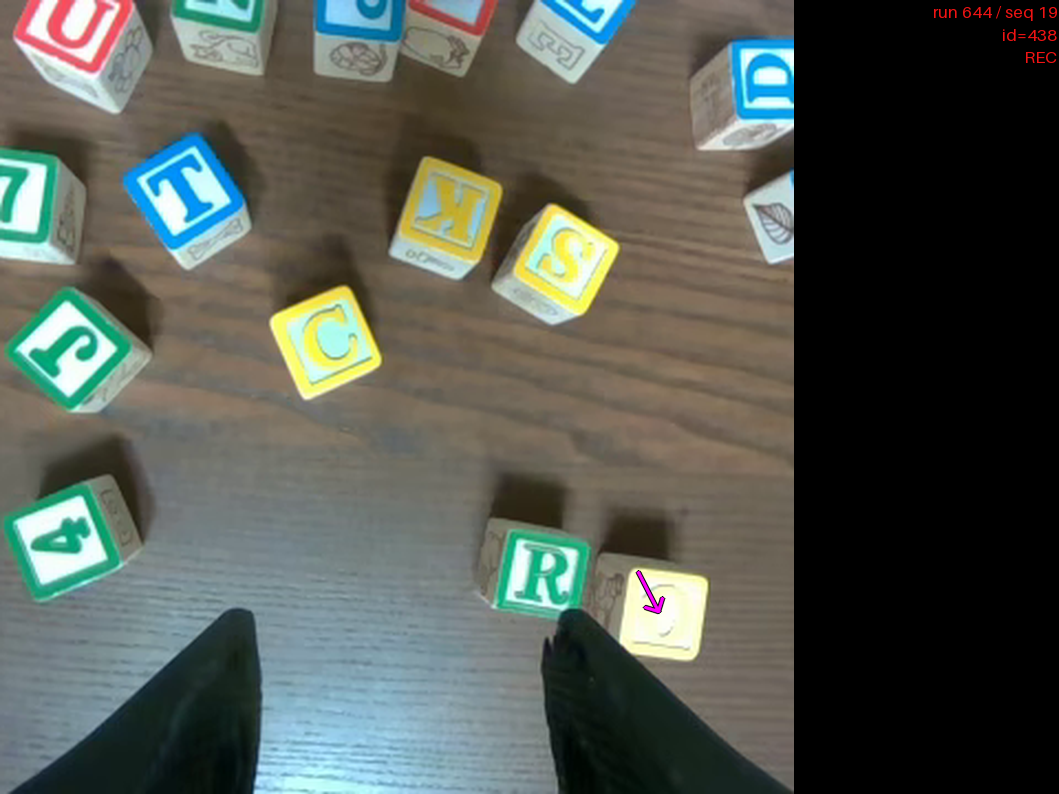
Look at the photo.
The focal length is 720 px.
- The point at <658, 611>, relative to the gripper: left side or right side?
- The point at <658, 611> lies to the gripper's right.
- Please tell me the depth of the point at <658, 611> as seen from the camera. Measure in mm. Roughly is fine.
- The distance between the camera and the point at <658, 611> comes out to 250mm.
